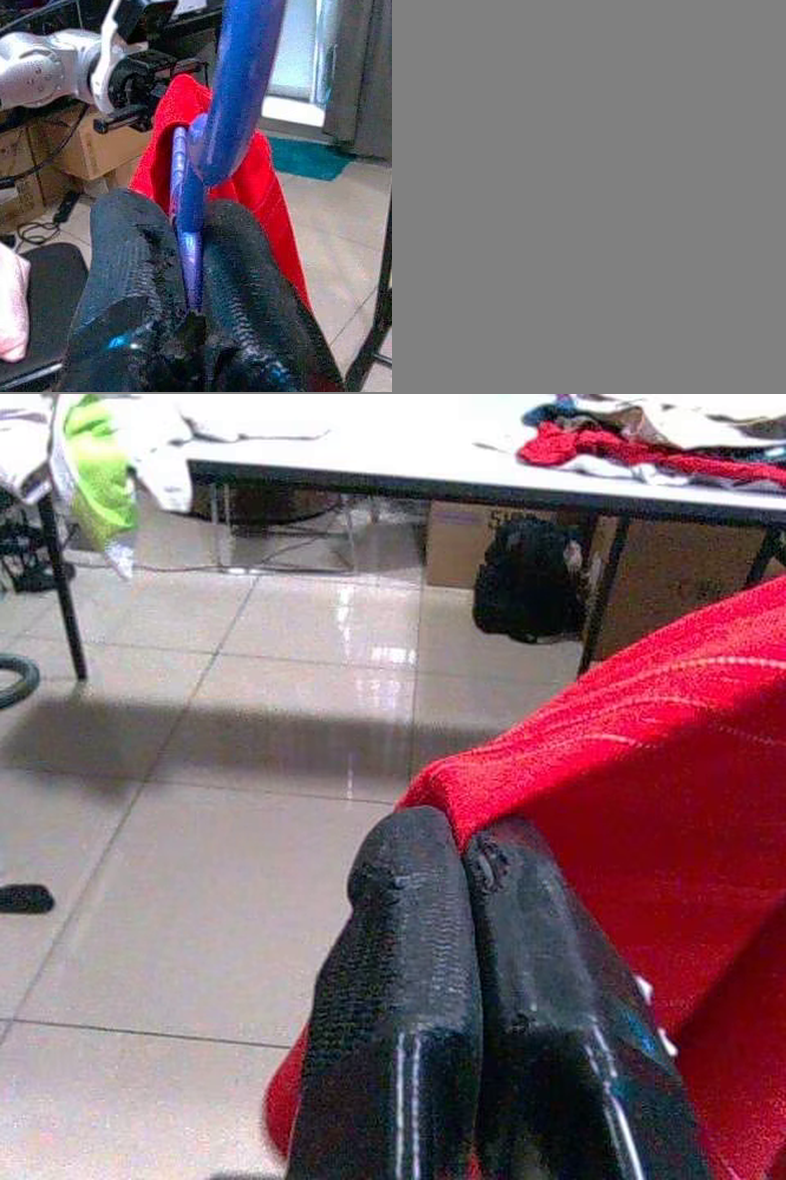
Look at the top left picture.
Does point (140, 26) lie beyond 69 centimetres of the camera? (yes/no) no
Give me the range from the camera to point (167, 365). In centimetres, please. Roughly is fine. About 6 centimetres from the camera.
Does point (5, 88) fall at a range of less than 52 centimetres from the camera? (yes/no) yes
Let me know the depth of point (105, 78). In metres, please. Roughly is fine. The depth is 0.41 metres.
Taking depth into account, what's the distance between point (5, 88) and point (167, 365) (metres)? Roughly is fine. That's roughly 0.38 metres.
